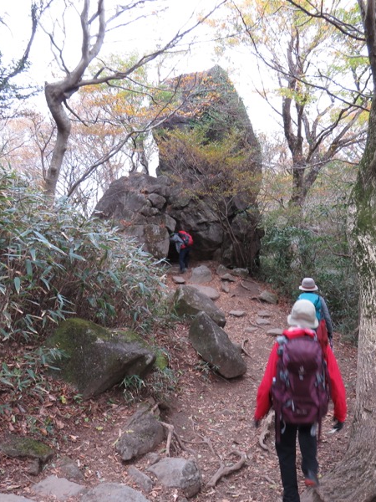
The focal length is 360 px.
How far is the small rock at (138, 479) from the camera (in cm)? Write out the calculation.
Opposite edges: (128, 466), (151, 489)
Real span ~ 28.5 cm
Apparent span = sqrt((151 - 128)**2 + (489 - 466)**2) = 33 px
Distance from the camera = focal length * real span / apparent span = 360 * 28.5 / 33 = 310.9 cm
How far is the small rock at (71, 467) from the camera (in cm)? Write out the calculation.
Opposite edges: (63, 456), (79, 480)
Real span ~ 24.2 cm
Apparent span = sqrt((79 - 63)**2 + (480 - 456)**2) = 29 px
Distance from the camera = focal length * real span / apparent span = 360 * 24.2 / 29 = 300.4 cm
